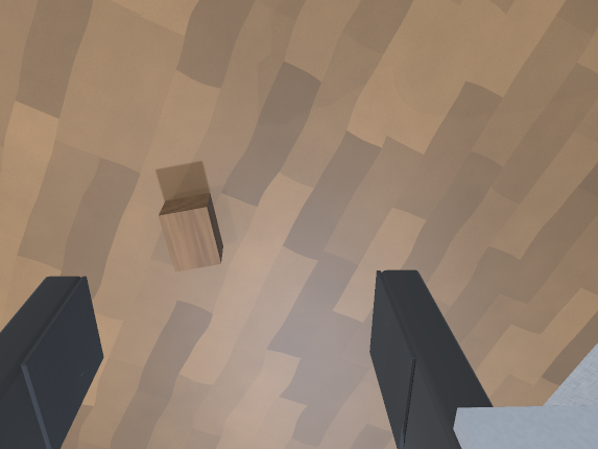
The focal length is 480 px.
point (x=499, y=151) from fingertips, gripper axes = Right: 12.0 cm, up: 0.2 cm, forward: 13.4 cm
the block offset left or right of the gripper = Left: 2.8 cm
TCP advance needed to reach point (x=561, y=244) = 13.5 cm
distance from camera to the block = 22.3 cm
